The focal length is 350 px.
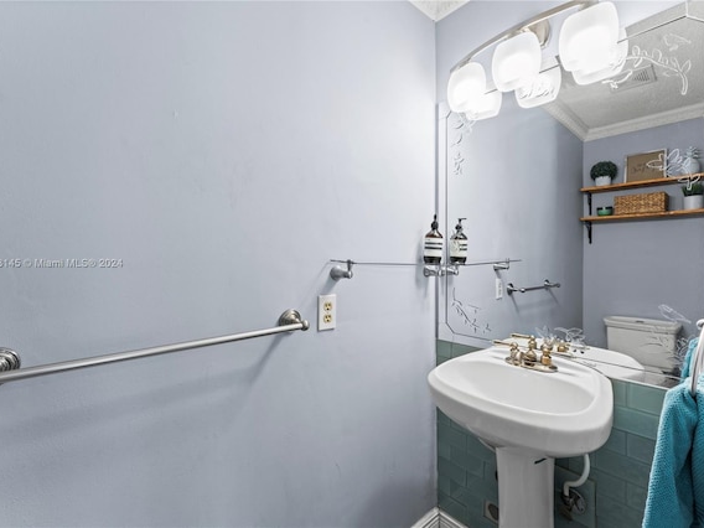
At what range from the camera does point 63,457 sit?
0.75 m

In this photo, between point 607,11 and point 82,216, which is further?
point 607,11

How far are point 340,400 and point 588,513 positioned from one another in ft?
2.89

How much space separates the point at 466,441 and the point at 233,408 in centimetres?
98

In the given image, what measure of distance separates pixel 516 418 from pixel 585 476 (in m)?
0.47

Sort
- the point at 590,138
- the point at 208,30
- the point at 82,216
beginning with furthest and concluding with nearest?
1. the point at 590,138
2. the point at 208,30
3. the point at 82,216

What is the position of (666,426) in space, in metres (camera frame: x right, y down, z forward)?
(0.56, 0.29, 0.60)

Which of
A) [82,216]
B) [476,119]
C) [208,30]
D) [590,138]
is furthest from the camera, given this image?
[476,119]

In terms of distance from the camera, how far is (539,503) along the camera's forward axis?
107 centimetres

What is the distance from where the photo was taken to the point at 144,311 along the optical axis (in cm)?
84

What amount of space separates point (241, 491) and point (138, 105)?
3.43 feet

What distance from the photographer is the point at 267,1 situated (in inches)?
40.6

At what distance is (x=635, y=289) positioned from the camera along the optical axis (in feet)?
3.38

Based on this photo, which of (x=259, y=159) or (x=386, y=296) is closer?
(x=259, y=159)

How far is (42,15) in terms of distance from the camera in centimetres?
73

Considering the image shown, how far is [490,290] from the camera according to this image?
1.40 meters

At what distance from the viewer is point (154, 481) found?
0.86m

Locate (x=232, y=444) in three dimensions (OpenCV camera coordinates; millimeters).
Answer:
(-332, 502, 979)

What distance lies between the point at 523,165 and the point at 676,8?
547 millimetres

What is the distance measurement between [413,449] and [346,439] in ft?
1.26

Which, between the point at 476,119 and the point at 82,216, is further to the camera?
the point at 476,119

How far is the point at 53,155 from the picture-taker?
29.1 inches

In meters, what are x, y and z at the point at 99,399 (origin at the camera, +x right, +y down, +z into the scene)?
(-0.56, 0.30, 0.79)
